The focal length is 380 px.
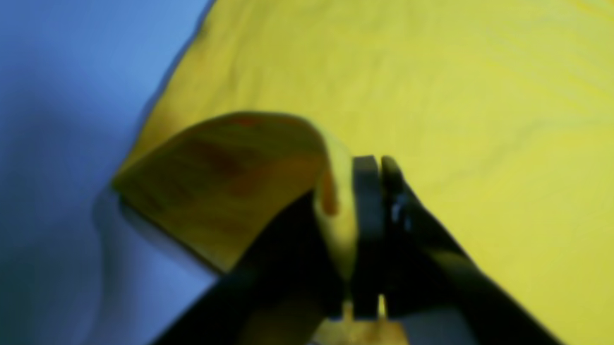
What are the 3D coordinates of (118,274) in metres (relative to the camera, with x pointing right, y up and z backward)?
(-0.083, -0.046, -0.182)

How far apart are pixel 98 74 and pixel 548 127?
31.9cm

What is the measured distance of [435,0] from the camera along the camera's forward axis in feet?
1.001

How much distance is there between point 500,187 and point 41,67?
28.3 centimetres

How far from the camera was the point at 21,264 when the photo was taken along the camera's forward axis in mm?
173

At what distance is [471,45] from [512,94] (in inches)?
2.07

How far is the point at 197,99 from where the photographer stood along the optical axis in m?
0.222

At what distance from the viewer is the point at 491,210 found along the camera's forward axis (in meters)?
0.259

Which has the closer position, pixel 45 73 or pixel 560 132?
pixel 45 73

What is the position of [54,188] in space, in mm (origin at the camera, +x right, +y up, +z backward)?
(-111, -7, -186)

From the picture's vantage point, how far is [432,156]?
10.15 inches

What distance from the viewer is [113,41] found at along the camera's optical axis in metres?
0.218

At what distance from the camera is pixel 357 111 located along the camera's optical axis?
0.838 ft

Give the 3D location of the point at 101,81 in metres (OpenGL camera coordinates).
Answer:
(-0.101, 0.045, -0.209)

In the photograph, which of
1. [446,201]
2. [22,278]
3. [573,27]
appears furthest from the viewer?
[573,27]

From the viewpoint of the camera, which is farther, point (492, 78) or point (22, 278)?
point (492, 78)

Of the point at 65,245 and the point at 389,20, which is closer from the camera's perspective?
the point at 65,245

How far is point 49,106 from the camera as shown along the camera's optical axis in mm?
197

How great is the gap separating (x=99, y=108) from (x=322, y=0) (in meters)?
0.162

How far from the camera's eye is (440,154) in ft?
0.856

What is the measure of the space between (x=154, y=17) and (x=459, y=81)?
0.686 feet

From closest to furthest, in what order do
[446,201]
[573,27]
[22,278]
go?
1. [22,278]
2. [446,201]
3. [573,27]

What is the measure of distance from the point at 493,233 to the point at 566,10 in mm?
267
